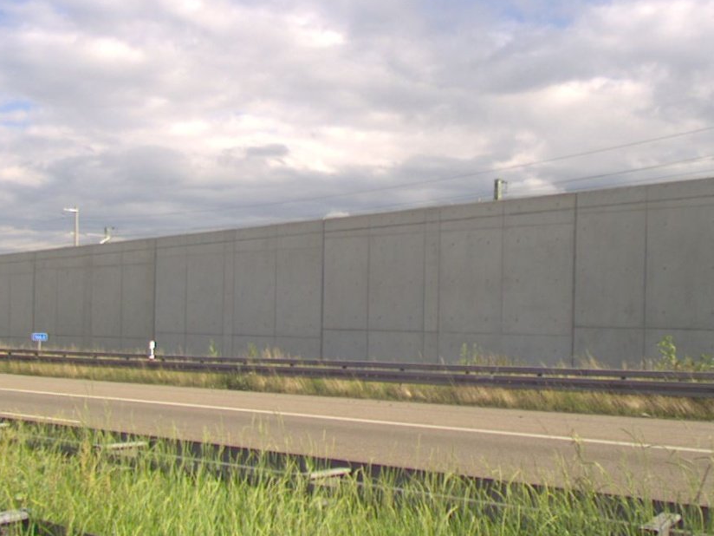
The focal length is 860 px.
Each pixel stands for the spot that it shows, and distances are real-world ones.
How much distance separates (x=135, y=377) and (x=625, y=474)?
22.2 meters

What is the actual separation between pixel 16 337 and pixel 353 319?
23043mm

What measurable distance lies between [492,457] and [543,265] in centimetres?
1603

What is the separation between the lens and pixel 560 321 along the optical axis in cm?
2618

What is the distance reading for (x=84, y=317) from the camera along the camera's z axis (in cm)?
4175

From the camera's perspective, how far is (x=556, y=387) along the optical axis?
19623 mm

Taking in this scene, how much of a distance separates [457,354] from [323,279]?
6394 mm

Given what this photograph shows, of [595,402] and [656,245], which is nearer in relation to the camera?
[595,402]

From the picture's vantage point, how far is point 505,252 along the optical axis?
2750 centimetres

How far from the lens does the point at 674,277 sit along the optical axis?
951 inches

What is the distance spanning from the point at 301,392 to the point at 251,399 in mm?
2261

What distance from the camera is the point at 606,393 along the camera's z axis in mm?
18831

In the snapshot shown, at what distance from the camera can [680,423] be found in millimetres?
16867

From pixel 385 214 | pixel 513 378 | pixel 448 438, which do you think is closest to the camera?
pixel 448 438

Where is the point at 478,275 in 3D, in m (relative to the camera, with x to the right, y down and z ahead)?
(3.93, 0.25, 28.04)

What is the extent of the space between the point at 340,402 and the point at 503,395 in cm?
427

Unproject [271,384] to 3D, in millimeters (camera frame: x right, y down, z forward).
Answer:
(-2499, 3321, 25011)

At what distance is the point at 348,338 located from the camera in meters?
31.3

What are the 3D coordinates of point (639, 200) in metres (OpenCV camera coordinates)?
(8.02, -1.85, 24.94)

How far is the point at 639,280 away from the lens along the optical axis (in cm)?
2477

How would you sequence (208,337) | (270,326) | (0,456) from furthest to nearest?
(208,337) → (270,326) → (0,456)

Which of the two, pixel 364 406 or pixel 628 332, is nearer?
pixel 364 406
